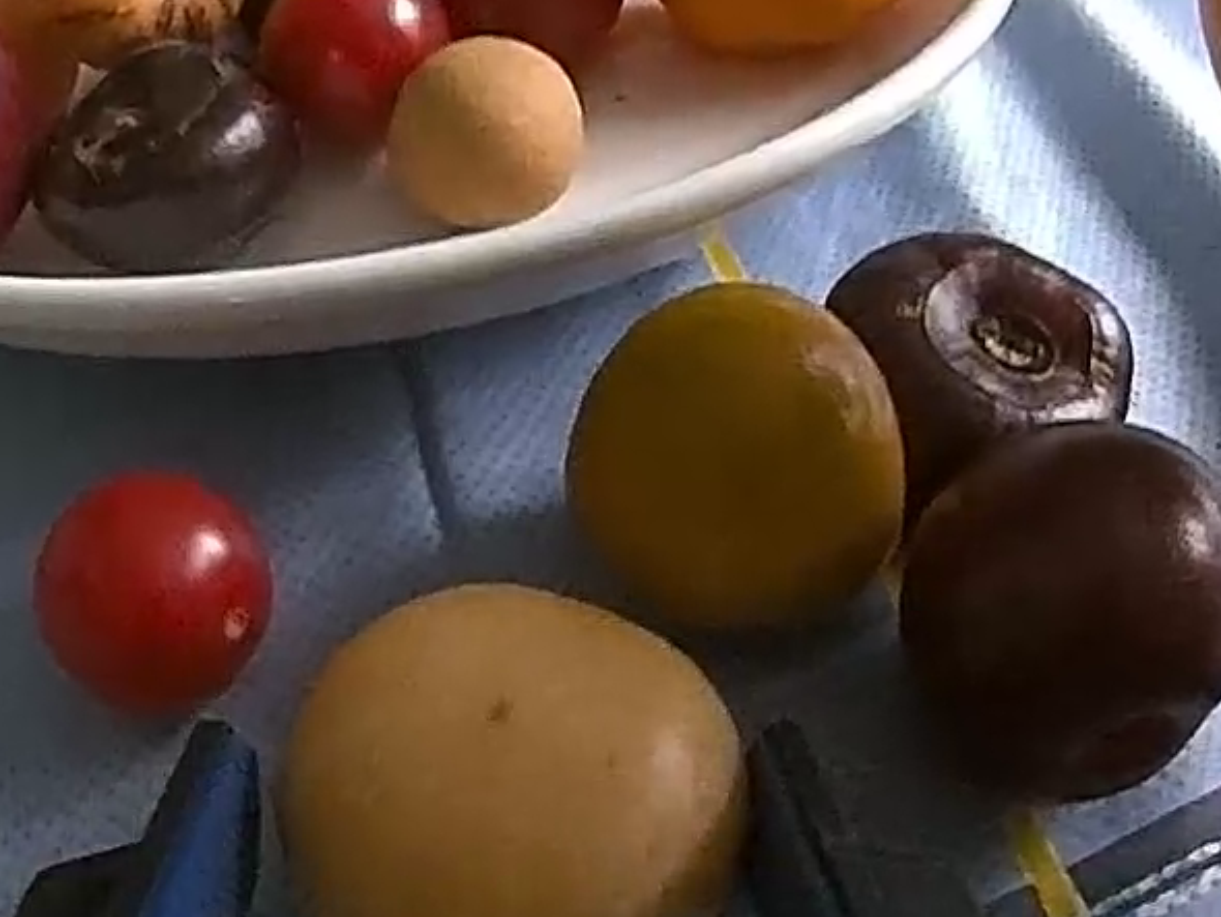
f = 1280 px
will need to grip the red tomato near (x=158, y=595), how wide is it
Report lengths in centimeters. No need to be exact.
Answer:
Approx. 3 cm.
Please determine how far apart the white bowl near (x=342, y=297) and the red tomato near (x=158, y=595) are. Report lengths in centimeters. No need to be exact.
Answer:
Approx. 4 cm.
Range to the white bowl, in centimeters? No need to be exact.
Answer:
Approx. 14 cm.
